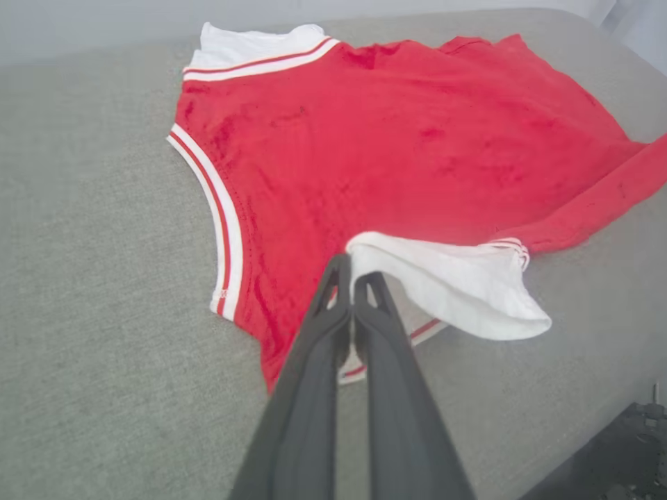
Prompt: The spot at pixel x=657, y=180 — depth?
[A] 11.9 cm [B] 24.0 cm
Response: [B]

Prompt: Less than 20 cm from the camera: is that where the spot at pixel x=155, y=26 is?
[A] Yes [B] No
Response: [B]

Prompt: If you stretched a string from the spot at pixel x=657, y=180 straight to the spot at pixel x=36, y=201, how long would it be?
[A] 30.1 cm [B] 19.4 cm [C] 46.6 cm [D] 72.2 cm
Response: [C]

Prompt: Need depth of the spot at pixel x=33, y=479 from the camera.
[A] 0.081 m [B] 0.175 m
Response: [B]

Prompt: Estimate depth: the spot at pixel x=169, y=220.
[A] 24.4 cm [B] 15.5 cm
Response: [A]

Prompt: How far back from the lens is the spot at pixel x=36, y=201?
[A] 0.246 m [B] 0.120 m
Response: [A]

